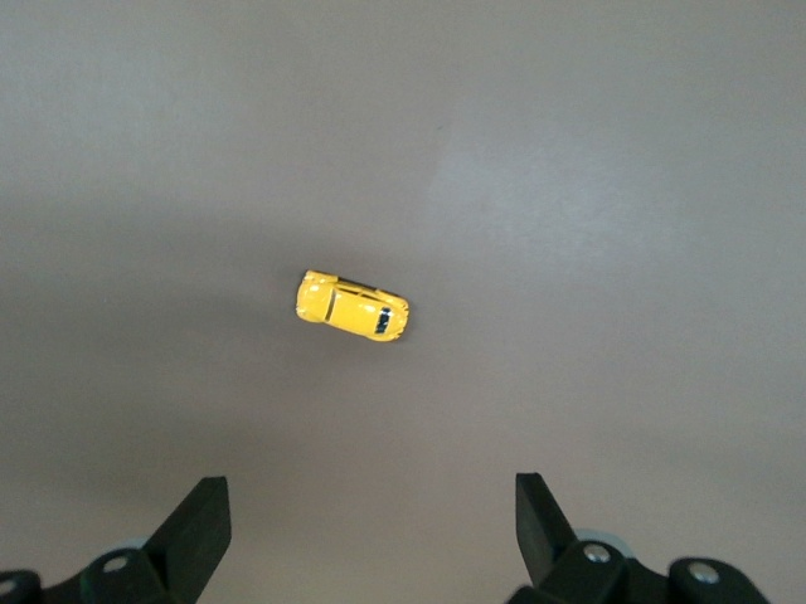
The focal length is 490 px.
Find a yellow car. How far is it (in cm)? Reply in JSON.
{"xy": [365, 311], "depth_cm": 43.4}
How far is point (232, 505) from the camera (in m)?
0.512
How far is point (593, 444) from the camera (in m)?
0.480
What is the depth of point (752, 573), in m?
0.491
